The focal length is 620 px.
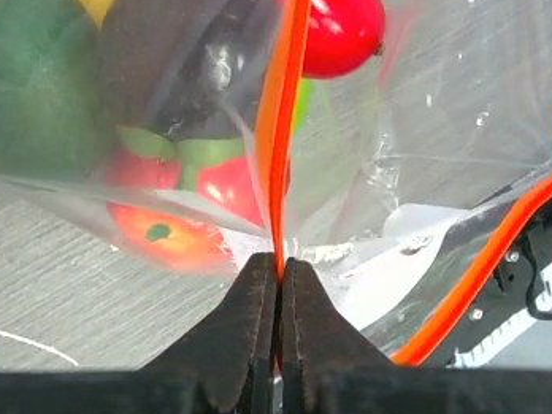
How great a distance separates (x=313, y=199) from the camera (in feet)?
1.335

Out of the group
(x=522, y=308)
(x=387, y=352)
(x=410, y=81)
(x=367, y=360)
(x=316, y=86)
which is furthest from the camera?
(x=522, y=308)

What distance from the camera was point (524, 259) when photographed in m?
0.505

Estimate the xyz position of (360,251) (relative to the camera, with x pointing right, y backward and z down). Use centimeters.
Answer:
(5.9, -43.0, 3.1)

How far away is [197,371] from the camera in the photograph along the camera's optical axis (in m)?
0.080

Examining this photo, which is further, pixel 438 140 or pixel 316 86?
pixel 438 140

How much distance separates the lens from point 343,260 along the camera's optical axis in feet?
1.392

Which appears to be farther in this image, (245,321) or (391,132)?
(391,132)

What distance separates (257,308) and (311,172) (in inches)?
11.78

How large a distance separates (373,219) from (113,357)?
19.4cm

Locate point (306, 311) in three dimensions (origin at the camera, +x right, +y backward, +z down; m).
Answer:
(0.005, -0.105, 0.018)

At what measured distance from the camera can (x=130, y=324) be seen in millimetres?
365

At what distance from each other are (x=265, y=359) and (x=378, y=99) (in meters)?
0.348

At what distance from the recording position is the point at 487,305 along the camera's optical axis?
49.9cm

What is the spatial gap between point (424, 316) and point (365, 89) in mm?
181

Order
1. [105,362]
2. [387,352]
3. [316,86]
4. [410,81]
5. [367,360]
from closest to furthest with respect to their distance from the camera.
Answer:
[367,360]
[105,362]
[316,86]
[410,81]
[387,352]

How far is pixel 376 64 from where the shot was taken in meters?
0.410

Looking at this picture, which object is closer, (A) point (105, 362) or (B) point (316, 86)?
(A) point (105, 362)

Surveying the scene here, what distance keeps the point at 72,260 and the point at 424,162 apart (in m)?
0.249

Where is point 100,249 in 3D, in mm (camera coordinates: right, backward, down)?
(-97, -347, 24)

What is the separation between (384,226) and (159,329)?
0.171 meters

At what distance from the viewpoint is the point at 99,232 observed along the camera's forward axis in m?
0.341

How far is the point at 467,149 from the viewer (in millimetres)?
463
